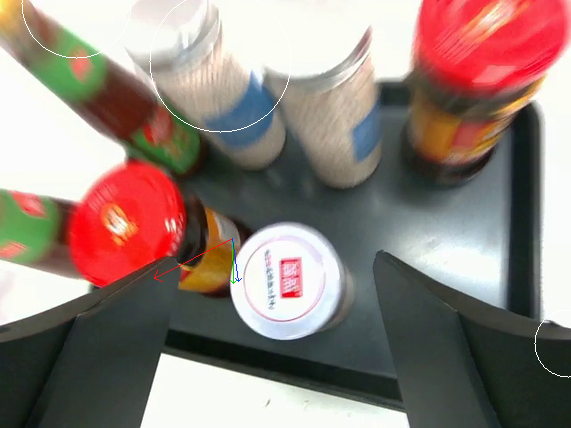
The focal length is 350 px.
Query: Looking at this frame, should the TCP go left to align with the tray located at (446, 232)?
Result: No.
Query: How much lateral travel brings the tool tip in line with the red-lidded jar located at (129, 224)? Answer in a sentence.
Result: My estimate is 2.9 inches left.
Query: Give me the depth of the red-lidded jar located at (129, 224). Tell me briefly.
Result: 6.9 inches.
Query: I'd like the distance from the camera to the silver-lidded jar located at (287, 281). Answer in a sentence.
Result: I'd say 7.3 inches.
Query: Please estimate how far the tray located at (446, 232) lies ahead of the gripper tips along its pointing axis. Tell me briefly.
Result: About 3.1 inches along the axis.
